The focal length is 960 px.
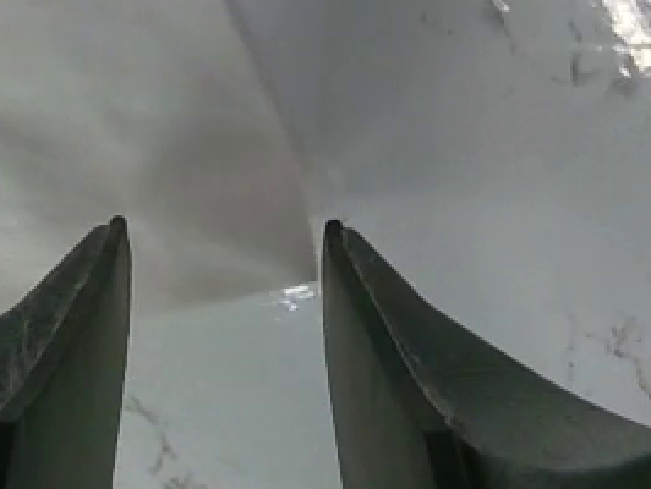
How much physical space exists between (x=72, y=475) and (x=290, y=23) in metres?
0.08

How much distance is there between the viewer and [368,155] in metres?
0.16

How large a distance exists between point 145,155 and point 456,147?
5.2 cm

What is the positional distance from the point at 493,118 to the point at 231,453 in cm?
8.6

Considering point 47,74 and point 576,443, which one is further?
point 47,74

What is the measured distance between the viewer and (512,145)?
0.516ft

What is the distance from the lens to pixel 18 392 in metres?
0.08

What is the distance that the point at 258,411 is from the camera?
0.621 ft

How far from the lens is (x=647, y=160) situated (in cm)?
15.7

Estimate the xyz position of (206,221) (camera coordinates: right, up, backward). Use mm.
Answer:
(-21, 4, -168)

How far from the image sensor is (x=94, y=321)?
112 millimetres

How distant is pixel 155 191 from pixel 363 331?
0.232 ft

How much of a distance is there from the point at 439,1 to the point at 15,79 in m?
0.07

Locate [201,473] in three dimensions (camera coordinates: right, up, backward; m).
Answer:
(-0.025, -0.046, -0.198)

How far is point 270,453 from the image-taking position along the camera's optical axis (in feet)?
0.64

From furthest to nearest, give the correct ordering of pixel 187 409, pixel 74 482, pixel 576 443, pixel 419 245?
1. pixel 187 409
2. pixel 419 245
3. pixel 74 482
4. pixel 576 443

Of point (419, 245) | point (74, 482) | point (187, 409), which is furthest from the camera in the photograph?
point (187, 409)

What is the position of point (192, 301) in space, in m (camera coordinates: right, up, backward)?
(-0.025, -0.010, -0.177)

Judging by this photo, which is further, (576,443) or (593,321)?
(593,321)

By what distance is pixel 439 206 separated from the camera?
164 mm

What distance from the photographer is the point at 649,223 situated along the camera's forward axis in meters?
0.16
